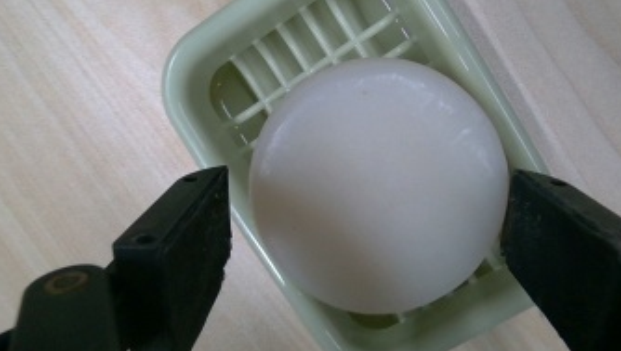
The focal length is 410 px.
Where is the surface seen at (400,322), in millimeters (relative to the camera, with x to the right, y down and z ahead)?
(30, 49, 136)

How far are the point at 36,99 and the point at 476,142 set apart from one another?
16.2cm

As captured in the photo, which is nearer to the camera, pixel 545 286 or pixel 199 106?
pixel 545 286

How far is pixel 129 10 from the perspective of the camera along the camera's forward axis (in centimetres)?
14.9

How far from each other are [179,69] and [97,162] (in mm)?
69

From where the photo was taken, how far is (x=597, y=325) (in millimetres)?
66

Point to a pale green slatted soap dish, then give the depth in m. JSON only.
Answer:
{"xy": [214, 60], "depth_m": 0.119}

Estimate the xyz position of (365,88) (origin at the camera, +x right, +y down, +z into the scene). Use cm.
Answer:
(1.3, -2.1, 9.4)

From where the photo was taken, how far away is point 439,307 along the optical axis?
0.432 feet

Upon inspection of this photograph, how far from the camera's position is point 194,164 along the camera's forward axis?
0.512ft

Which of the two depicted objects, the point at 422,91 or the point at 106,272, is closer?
the point at 106,272

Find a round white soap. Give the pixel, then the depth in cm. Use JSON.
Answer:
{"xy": [376, 190], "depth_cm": 9.6}

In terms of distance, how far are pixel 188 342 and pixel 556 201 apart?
0.246ft

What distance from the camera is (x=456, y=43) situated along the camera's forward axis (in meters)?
0.11

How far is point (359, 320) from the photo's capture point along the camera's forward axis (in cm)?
13.6

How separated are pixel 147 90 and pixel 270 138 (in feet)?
0.26

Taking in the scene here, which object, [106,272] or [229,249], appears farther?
[229,249]

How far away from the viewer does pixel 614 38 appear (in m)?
0.13

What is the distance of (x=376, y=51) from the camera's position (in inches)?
5.07
